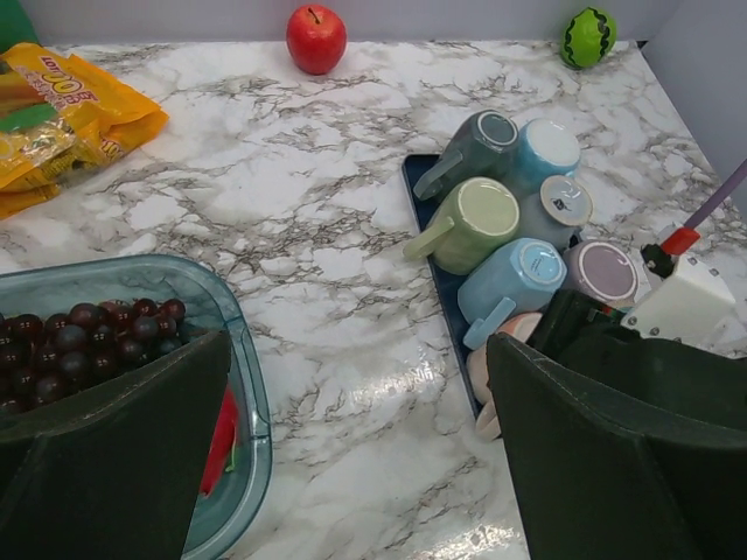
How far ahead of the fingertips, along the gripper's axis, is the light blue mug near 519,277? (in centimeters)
20.9
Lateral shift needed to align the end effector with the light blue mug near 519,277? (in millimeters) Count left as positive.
-145
